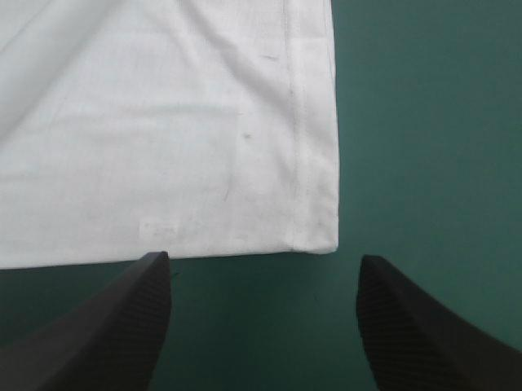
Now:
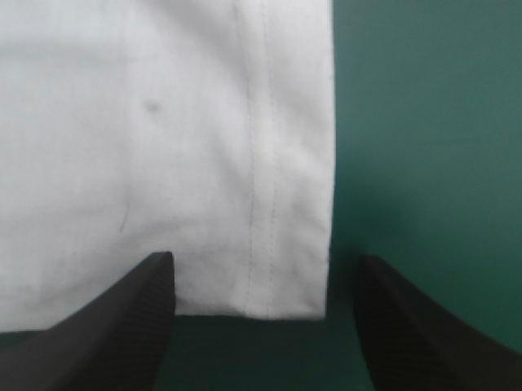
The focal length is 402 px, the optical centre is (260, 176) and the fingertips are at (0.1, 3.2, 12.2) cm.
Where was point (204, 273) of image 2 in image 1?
[268, 226]
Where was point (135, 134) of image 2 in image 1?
[237, 149]
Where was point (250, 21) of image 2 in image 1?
[298, 97]
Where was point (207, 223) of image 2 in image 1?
[270, 197]
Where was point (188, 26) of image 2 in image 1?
[267, 99]
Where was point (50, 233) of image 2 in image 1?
[187, 199]
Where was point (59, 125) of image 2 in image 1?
[200, 144]
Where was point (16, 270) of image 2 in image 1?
[166, 219]
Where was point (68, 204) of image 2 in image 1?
[199, 184]
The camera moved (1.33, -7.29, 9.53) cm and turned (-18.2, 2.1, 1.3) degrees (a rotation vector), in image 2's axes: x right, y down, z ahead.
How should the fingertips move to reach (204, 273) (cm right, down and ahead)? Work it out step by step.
Same point in image 1: (268, 226)
Lens distortion: small
Without the rotation = (268, 226) rotated by (18.2, -2.1, -1.3) degrees = (253, 97)
Shift in y = 97 - 273 = -176 px
Pixels from centre = 97 - 176 = -79 px
Depth = (focal length × move down - pixels from centre × move ahead) / shift = (402 × (-7.29) - (-79) × 9.53) / (-176) = (-2930.58 - (-752.87)) / (-176) = -2177.71 / (-176) = 12.4 cm
Right of the camera = (x - centre x) × depth / focal length = (204 - 260) × 12.4 / 402 = -1.7 cm
Down from the camera = (y - centre y) × depth / focal length = (273 - 176) × 12.4 / 402 = 3.0 cm
Offset = (right, down, depth) - fingertips = (-1.7, 3.0, 12.4) - (0.1, 3.2, 12.2) = (-1.8, -0.2, 0.2) cm
Between the fingers? yes
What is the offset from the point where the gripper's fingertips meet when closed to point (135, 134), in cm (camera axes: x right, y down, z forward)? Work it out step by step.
Same point in image 1: (237, 149)
Lens distortion: small
Without the rotation = (237, 149) rotated by (18.2, -2.1, -1.3) degrees = (218, 14)
Shift in y = 14 - 134 = -120 px
Pixels from centre = 14 - 176 = -162 px
Depth = (focal length × move down - pixels from centre × move ahead) / shift = (402 × (-7.29) - (-162) × 9.53) / (-120) = (-2930.58 - (-1543.86)) / (-120) = -1386.72 / (-120) = 11.6 cm
Right of the camera = (x - centre x) × depth / focal length = (135 - 260) × 11.6 / 402 = -3.6 cm
Down from the camera = (y - centre y) × depth / focal length = (134 - 176) × 11.6 / 402 = -1.2 cm
Offset = (right, down, depth) - fingertips = (-3.6, -1.2, 11.6) - (0.1, 3.2, 12.2) = (-3.7, -4.4, -0.6) cm
Between the fingers? no
